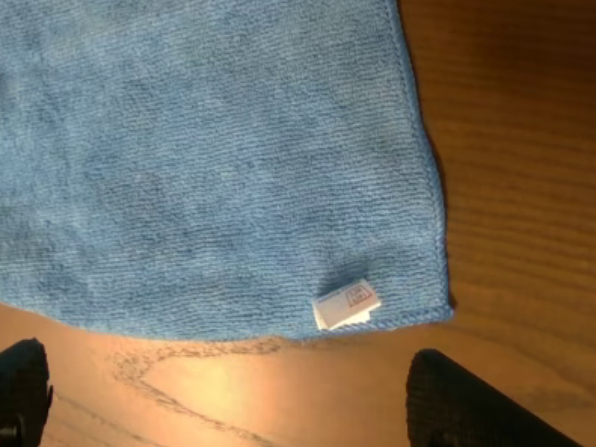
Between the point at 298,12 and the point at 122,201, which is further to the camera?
the point at 122,201

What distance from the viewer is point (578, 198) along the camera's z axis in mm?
186

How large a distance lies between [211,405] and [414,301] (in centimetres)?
10.0

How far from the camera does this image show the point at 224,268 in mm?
207

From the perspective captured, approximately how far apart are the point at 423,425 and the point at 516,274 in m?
0.12

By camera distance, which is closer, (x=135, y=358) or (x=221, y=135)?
(x=221, y=135)

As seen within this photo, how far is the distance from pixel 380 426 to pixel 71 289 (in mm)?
149

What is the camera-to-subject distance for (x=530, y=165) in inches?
7.31

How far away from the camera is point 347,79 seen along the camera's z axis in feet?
0.61

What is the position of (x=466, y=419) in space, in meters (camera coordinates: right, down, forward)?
(0.024, 0.028, 0.075)

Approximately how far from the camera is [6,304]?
0.735ft

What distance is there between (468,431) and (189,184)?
0.15m

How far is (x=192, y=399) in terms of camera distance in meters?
0.22

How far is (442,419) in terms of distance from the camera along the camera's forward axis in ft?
0.27

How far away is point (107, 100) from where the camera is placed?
7.82 inches

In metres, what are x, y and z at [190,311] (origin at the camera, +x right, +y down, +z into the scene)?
(-0.048, 0.039, 0.213)

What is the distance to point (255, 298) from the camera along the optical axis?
0.21 metres

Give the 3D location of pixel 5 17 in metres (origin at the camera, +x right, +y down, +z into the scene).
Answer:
(-0.130, -0.092, 0.197)

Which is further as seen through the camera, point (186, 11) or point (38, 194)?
point (38, 194)

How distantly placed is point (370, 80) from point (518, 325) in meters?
0.11
